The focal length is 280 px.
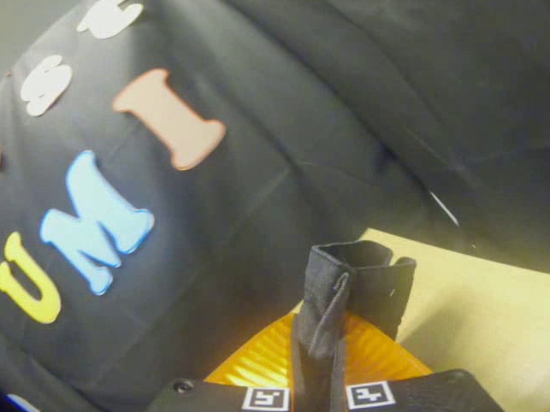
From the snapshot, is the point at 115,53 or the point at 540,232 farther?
the point at 115,53

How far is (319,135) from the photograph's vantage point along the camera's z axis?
2.131 ft

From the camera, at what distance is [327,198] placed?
688mm

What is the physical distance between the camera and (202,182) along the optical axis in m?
0.641

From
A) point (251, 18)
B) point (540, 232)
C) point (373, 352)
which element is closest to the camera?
point (373, 352)

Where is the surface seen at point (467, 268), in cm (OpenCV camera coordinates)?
(24.8, 9.9, 28.7)

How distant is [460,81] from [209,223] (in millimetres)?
614

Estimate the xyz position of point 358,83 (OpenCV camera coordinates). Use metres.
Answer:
(0.174, -0.301, 0.516)

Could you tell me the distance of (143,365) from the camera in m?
0.639

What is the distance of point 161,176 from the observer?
0.621m

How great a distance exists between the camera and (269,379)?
7.6 cm

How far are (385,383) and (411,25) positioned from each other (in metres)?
0.481

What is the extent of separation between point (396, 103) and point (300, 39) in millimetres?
284

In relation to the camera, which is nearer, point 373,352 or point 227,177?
point 373,352

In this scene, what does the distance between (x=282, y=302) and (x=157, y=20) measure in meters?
0.984

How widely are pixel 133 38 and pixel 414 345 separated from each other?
3.274 ft

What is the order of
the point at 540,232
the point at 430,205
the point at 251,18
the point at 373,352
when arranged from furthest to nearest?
the point at 430,205
the point at 251,18
the point at 540,232
the point at 373,352

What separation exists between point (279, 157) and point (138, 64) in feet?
1.649

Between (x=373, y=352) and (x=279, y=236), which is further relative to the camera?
(x=279, y=236)

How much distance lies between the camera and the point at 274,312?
671 millimetres

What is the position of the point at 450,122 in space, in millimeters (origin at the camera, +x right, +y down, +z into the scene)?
(315, -172, 403)

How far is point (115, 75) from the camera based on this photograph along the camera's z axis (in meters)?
0.587

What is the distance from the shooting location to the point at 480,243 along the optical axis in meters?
0.612
